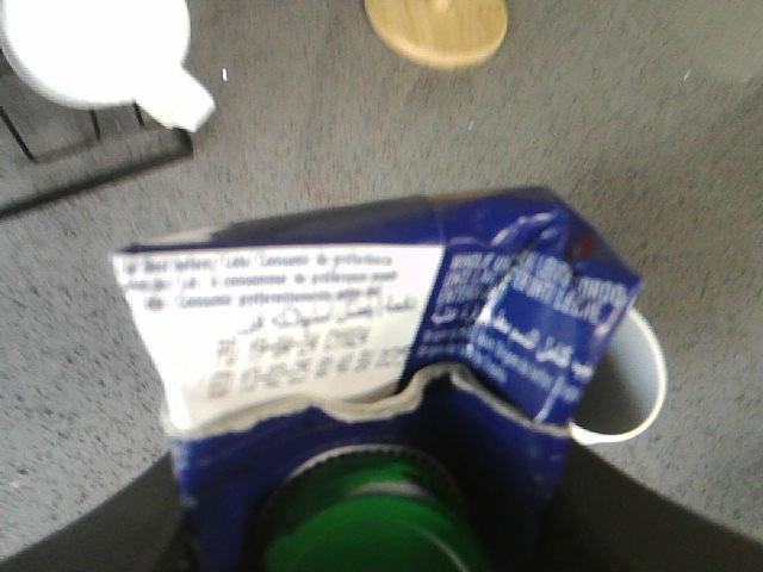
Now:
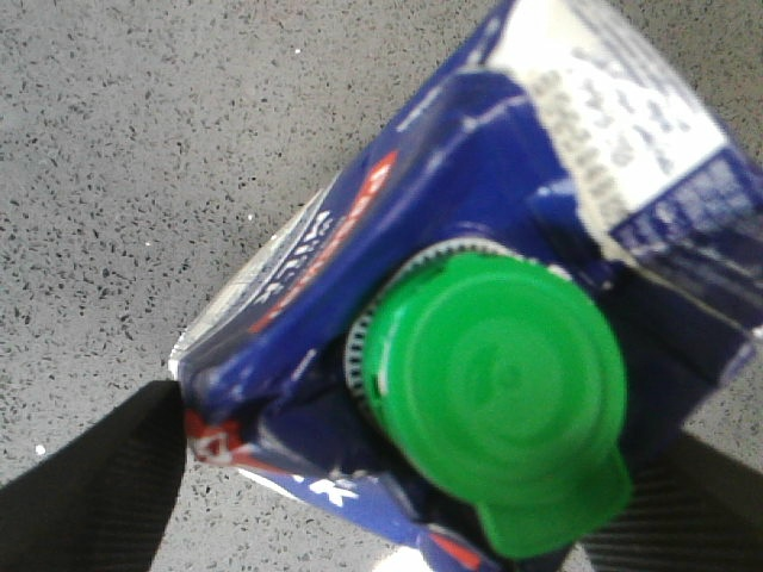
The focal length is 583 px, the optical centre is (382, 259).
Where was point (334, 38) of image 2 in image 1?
hidden
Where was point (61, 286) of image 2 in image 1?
hidden
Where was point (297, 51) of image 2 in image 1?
hidden
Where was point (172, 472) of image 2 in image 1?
on the gripper
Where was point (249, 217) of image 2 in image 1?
hidden
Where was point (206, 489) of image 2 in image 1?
hidden
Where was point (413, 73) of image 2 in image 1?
hidden
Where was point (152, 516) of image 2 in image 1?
on the gripper
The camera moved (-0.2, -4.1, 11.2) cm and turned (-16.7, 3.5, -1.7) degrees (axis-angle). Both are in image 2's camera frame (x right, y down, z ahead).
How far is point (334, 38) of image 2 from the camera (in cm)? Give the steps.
In image 1: hidden, so can't triangulate
Depth by eye ≈ 29.6 cm
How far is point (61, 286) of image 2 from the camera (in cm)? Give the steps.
In image 1: hidden, so can't triangulate
Depth by eye ≈ 24.4 cm
